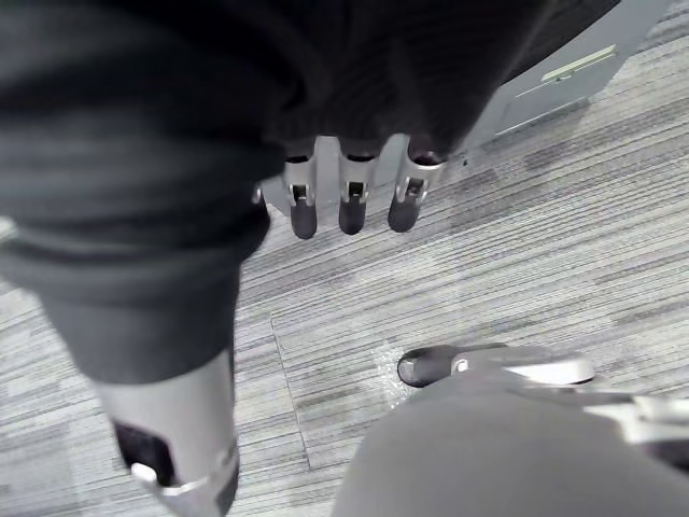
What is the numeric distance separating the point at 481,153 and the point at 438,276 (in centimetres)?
22.3

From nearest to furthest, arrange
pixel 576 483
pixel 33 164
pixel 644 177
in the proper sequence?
pixel 33 164 → pixel 576 483 → pixel 644 177

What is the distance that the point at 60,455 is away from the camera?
734 mm

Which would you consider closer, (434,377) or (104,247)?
(104,247)

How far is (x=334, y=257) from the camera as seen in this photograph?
608 mm

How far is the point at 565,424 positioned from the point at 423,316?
14.84 inches

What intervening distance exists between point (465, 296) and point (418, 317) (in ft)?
0.280

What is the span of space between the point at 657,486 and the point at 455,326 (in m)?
0.419

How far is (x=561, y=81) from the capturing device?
43.1 centimetres

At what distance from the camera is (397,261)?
575 millimetres

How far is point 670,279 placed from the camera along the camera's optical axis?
18.89 inches

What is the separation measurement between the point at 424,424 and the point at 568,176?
506 mm

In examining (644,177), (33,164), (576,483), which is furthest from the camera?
(644,177)

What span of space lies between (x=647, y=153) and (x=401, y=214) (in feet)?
1.878

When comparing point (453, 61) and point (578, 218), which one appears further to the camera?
point (578, 218)

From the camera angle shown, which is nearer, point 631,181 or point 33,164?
point 33,164

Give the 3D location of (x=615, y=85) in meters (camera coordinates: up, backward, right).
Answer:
(0.296, -0.514, 0.446)

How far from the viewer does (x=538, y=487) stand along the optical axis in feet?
0.472

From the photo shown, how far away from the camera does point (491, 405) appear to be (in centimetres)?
21.3

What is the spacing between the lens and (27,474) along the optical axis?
0.758m

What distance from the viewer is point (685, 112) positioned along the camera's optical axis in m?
0.485

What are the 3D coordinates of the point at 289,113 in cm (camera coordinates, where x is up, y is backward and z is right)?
(2.9, -6.1, -0.9)

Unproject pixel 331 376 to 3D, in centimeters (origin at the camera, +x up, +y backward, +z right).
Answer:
(-19.4, -59.0, -1.1)
